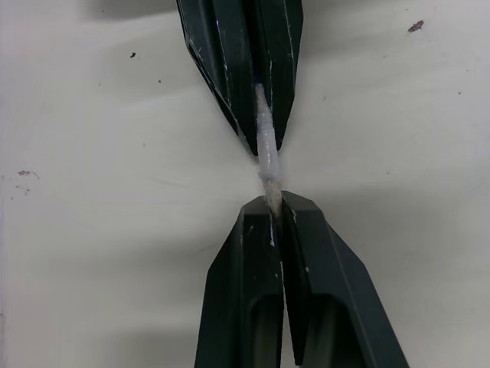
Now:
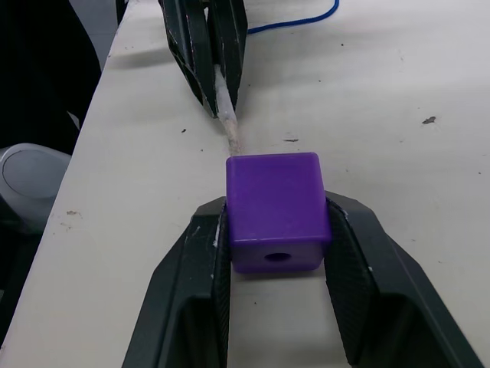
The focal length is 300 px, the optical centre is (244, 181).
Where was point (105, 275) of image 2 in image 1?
[84, 238]
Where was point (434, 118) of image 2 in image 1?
[422, 23]
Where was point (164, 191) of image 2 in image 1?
[125, 137]
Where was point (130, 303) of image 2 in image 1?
[117, 262]
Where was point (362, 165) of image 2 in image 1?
[341, 91]
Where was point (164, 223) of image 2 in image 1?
[133, 176]
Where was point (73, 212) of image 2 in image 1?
[27, 172]
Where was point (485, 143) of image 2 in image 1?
[470, 55]
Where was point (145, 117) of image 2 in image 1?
[78, 36]
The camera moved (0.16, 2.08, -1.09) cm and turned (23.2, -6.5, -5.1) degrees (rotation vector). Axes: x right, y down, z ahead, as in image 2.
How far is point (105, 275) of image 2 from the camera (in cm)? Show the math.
In image 1: (84, 238)
Lens distortion: small
Corrected for the turn = (84, 238) rotated by (-23.2, 6.5, 5.1) degrees = (93, 359)
Shift in y = 359 - 275 = 84 px
Pixels from centre = 359 - 181 = 178 px
Depth = (focal length * move down - pixels from centre * move ahead) / shift = (300 * 2.08 - 178 * (-1.09)) / 84 = (624 - (-194.02)) / 84 = 818.02 / 84 = 9.7 cm
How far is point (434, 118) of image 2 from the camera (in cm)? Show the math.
In image 1: (422, 23)
Lens distortion: small
Corrected for the turn = (422, 23) rotated by (-23.2, 6.5, 5.1) degrees = (456, 168)
Shift in y = 168 - 118 = 50 px
Pixels from centre = 168 - 181 = -13 px
Depth = (focal length * move down - pixels from centre * move ahead) / shift = (300 * 2.08 - (-13) * (-1.09)) / 50 = (624 - 14.17) / 50 = 609.83 / 50 = 12.2 cm
